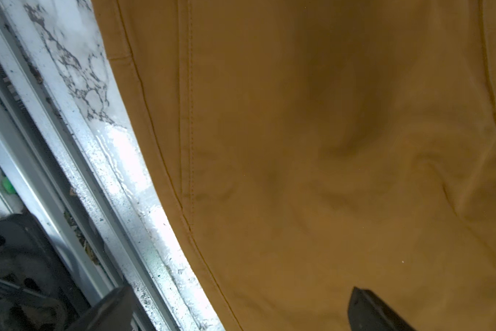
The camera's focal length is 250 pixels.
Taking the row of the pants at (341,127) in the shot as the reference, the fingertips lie below it.
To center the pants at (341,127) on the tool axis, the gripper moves 6.6 centimeters to the right and 3.4 centimeters up.
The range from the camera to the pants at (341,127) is 15.9 centimeters.
